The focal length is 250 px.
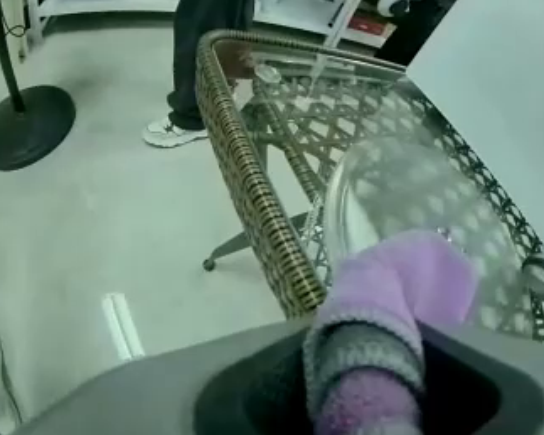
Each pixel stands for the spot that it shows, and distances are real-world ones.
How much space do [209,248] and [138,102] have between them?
28.63 inches

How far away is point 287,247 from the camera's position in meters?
0.158

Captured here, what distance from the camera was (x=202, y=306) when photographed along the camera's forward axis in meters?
0.756

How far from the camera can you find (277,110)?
0.245 m

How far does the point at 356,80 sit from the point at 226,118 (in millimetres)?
235

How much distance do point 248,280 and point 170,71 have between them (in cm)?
106.2

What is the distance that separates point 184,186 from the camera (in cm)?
92.7

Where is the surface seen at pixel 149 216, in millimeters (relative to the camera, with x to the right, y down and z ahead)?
(-398, 2, 851)

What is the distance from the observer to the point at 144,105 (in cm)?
105.6

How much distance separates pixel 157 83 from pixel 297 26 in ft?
3.535

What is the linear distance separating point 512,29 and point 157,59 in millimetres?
1467

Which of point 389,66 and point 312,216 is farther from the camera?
point 389,66

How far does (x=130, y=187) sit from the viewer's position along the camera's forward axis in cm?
88.0

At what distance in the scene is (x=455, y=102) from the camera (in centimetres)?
28.3

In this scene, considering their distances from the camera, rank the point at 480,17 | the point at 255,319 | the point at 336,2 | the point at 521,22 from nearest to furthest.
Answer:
the point at 521,22, the point at 480,17, the point at 255,319, the point at 336,2

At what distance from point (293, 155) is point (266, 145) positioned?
2.5 centimetres

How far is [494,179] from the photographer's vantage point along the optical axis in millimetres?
312

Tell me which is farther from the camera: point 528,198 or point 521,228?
point 521,228

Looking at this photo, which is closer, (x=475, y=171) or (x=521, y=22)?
(x=521, y=22)

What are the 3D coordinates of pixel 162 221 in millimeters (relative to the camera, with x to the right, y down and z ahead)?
(-353, 17, 852)

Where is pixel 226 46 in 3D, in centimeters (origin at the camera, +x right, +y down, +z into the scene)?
(-6.2, -18.7, 26.1)

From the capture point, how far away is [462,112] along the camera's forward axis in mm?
278

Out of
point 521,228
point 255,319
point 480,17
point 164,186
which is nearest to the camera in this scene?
point 480,17
